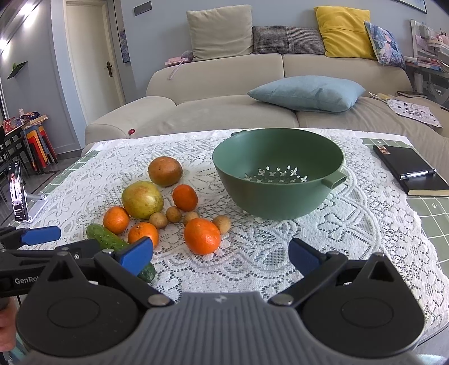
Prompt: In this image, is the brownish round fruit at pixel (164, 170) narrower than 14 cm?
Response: Yes.

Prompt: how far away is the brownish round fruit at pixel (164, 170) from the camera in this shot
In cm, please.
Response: 38.1 cm.

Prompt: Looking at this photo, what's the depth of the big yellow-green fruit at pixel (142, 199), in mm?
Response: 301 mm from the camera.

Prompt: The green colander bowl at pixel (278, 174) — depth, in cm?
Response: Estimated at 39.1 cm.

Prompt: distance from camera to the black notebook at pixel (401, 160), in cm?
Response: Roughly 35.0 cm.

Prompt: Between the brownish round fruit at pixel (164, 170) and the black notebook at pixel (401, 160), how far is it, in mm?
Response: Around 524 mm, point to point.

